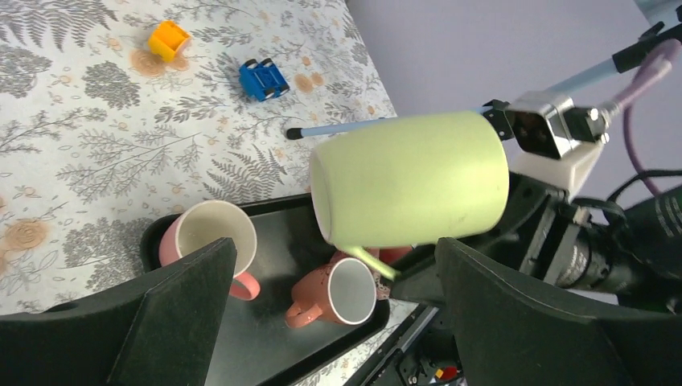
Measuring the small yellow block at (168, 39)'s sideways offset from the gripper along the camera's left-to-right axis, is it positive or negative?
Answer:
negative
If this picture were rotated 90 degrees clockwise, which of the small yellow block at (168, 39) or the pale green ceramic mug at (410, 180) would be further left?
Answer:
the pale green ceramic mug
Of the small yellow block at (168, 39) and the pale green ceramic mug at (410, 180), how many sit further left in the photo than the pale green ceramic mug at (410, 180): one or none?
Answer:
one
